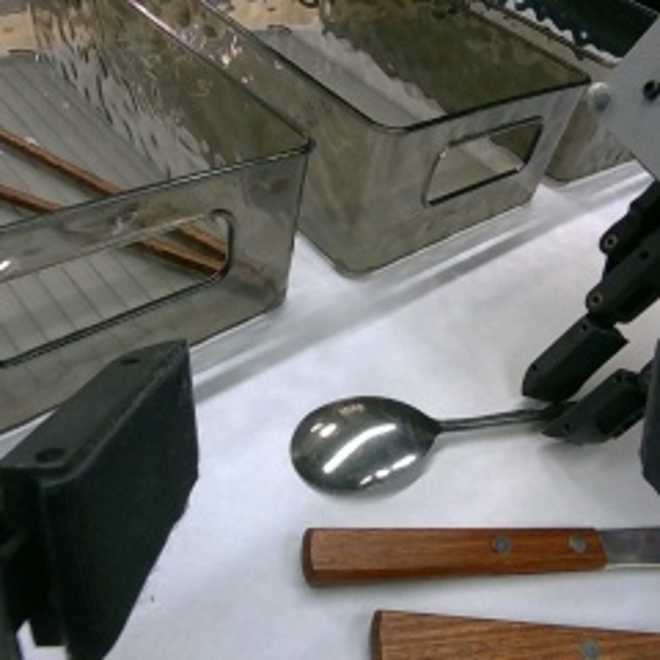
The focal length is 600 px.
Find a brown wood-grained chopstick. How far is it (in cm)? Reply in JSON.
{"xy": [196, 262], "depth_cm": 25.0}
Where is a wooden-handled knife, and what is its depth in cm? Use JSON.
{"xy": [347, 556], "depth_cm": 17.5}
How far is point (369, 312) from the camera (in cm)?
26.4
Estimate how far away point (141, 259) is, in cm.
25.2
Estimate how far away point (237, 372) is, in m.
0.225
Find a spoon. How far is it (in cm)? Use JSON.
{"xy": [364, 438], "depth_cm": 21.2}
